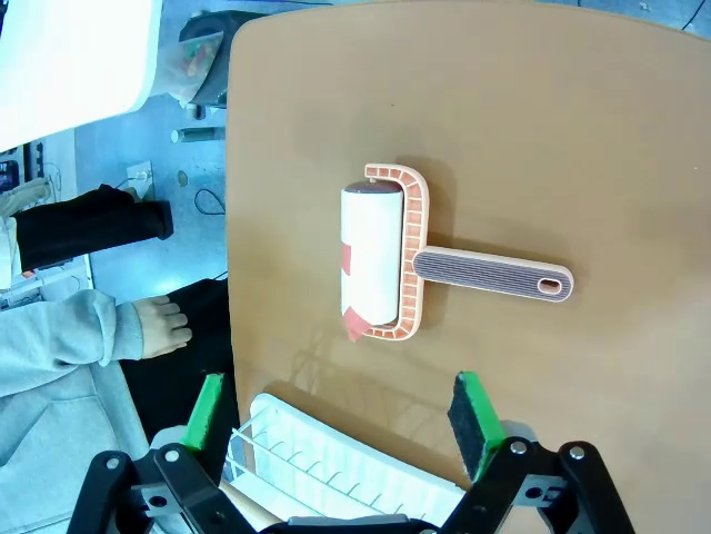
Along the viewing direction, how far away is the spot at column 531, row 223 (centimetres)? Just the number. 26.3
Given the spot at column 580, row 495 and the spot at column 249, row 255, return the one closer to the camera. spot at column 580, row 495
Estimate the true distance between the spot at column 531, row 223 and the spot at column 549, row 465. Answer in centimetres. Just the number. 20.5
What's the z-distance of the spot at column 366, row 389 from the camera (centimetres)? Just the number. 39.2
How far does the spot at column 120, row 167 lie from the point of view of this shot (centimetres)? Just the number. 207.8
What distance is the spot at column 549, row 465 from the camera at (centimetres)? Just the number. 9.2
